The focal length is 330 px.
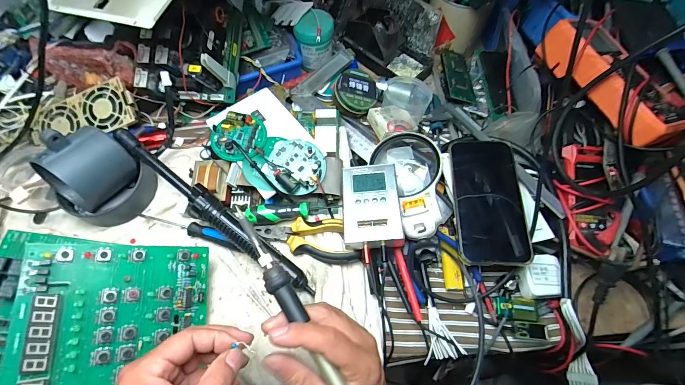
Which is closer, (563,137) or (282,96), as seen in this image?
(563,137)

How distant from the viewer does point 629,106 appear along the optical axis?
357mm

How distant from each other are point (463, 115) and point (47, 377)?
54.5 cm

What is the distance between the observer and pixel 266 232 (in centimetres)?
41.8

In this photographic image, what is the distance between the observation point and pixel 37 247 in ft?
1.011

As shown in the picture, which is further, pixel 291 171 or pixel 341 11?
pixel 341 11

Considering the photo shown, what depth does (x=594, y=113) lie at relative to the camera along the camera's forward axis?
1.363 feet

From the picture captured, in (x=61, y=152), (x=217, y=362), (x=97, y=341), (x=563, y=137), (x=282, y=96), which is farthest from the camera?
(x=282, y=96)

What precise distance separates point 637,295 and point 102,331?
592 mm

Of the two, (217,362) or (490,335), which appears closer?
(217,362)

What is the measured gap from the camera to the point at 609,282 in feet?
1.181

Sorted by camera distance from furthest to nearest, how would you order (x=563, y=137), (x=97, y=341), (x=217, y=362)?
(x=563, y=137), (x=97, y=341), (x=217, y=362)

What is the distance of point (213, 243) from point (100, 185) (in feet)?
0.481

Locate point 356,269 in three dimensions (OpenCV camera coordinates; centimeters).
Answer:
(1.7, 9.5, 40.8)

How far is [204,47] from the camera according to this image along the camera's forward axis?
0.434 metres

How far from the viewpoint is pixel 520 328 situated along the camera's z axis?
14.93 inches

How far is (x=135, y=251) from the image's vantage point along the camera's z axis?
347 millimetres

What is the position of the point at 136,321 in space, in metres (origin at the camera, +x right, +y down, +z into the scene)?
(-0.206, 0.129, 0.333)

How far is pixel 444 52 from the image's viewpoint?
1.796ft

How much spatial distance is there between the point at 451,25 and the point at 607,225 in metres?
0.355

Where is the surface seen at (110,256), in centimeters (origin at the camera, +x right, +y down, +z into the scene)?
(-23.4, 6.5, 33.5)

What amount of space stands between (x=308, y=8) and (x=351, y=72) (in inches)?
4.77

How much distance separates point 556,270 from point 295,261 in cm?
30.6
